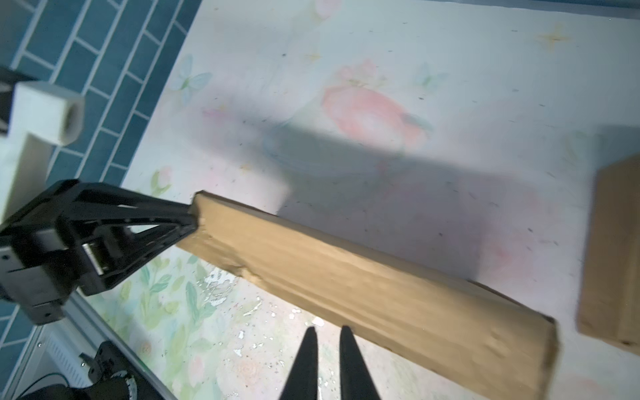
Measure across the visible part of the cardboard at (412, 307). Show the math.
Physical span ≈ 27.5 cm
Endpoints: (192, 206), (551, 372)
Span in the image = √((551 − 192)² + (372 − 206)²) = 396 px
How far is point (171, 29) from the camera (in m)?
0.532
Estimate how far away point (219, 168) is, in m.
0.421
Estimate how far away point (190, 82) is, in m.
0.480
